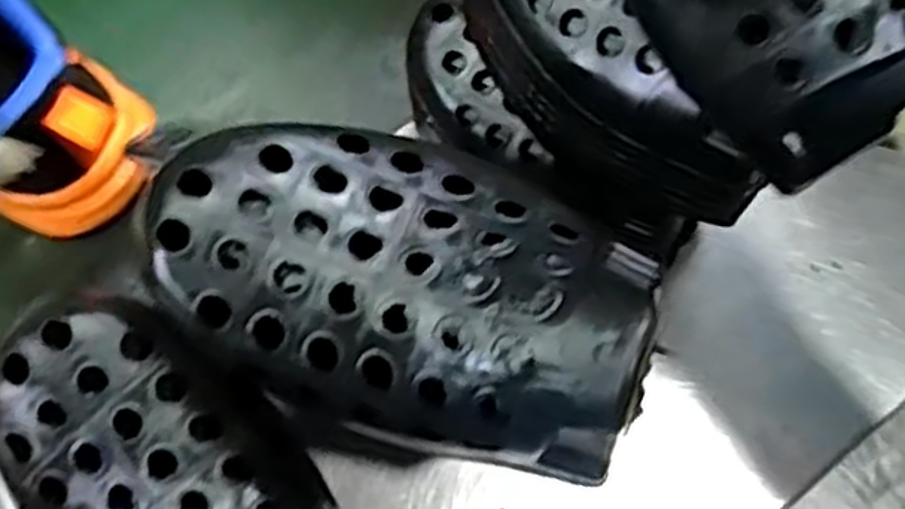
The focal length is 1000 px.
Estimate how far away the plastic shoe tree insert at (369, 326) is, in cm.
25.8
